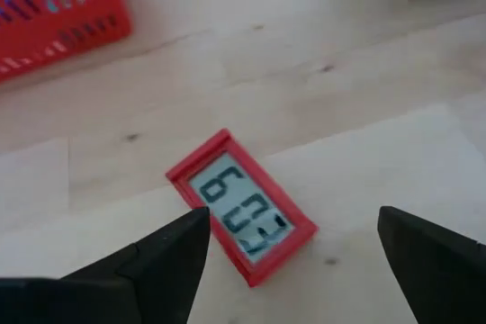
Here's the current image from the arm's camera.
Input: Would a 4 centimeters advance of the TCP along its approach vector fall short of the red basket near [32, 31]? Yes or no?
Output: Yes.
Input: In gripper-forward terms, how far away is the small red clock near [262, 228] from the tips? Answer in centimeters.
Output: 1.0 centimeters.
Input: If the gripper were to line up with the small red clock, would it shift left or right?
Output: Left.
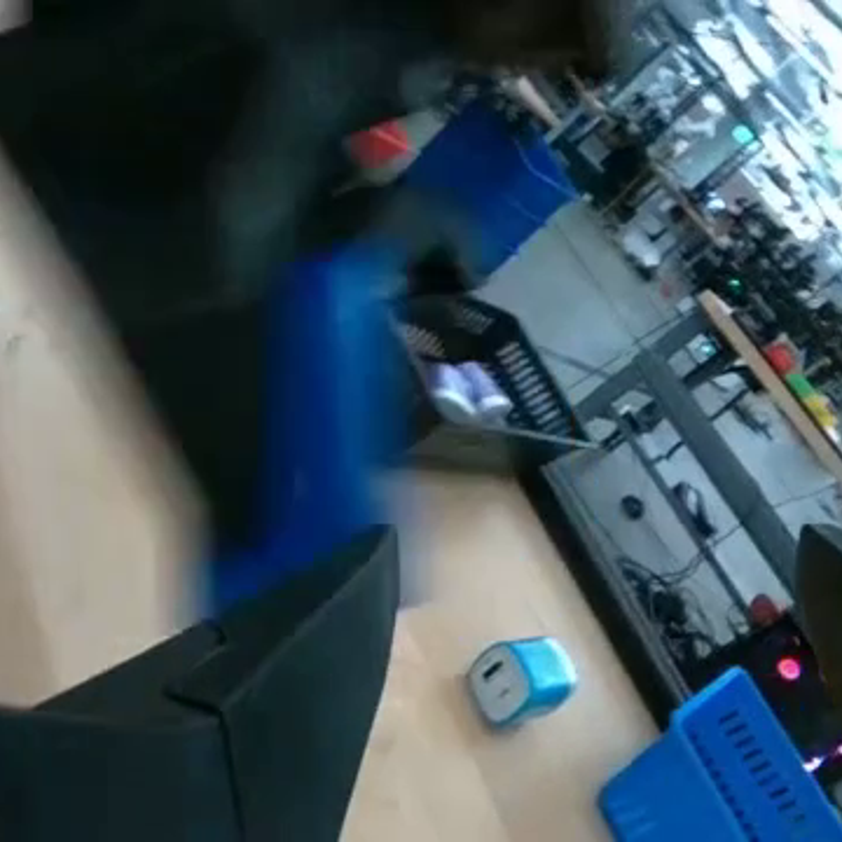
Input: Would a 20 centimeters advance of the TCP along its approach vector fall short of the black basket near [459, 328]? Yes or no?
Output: Yes.
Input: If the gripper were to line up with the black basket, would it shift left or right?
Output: Left.
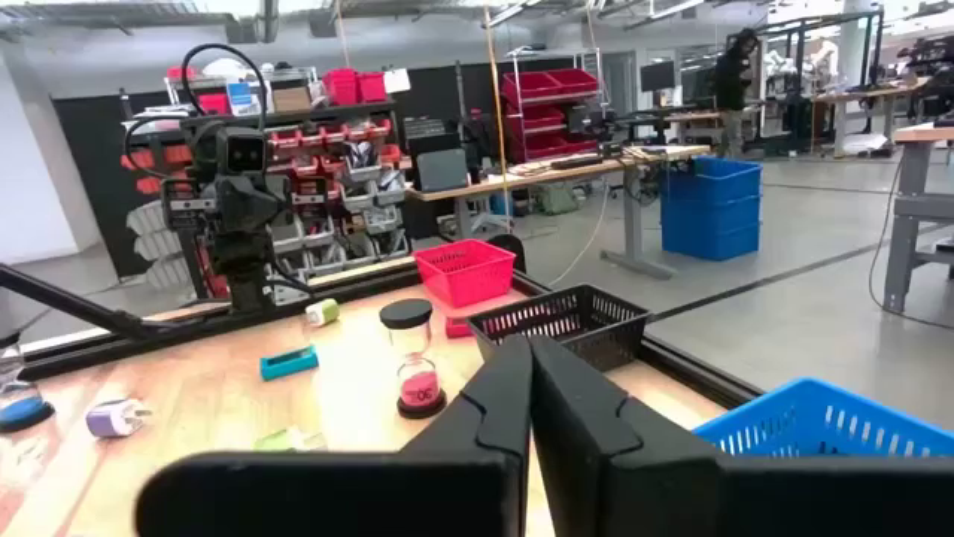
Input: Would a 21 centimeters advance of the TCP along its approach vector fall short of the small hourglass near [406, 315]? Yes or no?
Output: Yes.
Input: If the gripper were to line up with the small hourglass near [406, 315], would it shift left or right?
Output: Left.
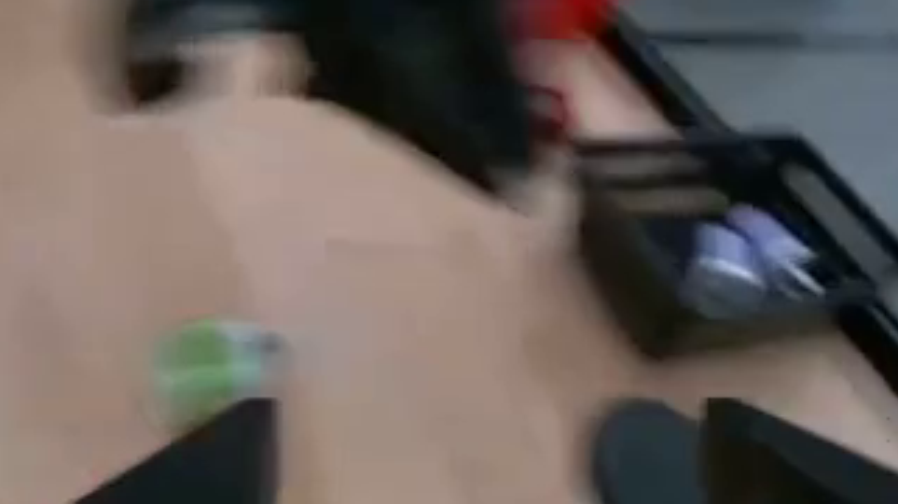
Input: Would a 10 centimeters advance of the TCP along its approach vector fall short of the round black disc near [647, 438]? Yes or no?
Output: Yes.
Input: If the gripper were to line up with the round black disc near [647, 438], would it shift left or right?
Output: Right.
